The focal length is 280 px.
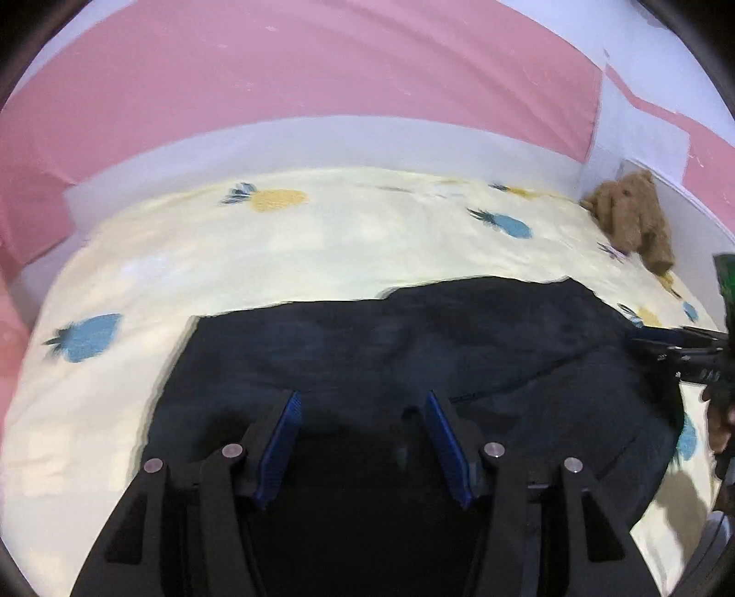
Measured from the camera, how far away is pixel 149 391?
0.704 ft

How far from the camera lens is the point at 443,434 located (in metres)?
0.088

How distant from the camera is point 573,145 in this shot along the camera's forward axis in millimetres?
665

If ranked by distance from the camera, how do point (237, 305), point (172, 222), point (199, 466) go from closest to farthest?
point (199, 466)
point (237, 305)
point (172, 222)

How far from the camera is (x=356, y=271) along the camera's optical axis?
1.252 feet

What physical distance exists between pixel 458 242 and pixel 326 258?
9.44 inches

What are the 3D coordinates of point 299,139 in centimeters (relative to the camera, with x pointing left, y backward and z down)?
(14.4, -53.4, -40.9)

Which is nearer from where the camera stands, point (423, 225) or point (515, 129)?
point (423, 225)

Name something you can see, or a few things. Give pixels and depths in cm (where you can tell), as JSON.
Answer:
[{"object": "large dark navy garment", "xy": [414, 349]}, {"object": "bed", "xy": [138, 413], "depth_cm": 19.5}, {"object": "brown teddy bear", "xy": [634, 221]}]

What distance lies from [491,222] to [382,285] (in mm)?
370

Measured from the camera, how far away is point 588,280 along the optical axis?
1.481 feet

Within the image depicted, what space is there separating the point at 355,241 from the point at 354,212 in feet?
0.333

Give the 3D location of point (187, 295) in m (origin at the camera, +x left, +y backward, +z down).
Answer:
(0.229, -0.317, -0.033)

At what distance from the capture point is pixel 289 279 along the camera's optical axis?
1.169ft

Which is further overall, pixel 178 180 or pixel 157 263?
pixel 178 180

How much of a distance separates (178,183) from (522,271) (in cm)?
75.3

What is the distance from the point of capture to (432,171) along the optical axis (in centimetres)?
67.2

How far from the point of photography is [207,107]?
411 millimetres
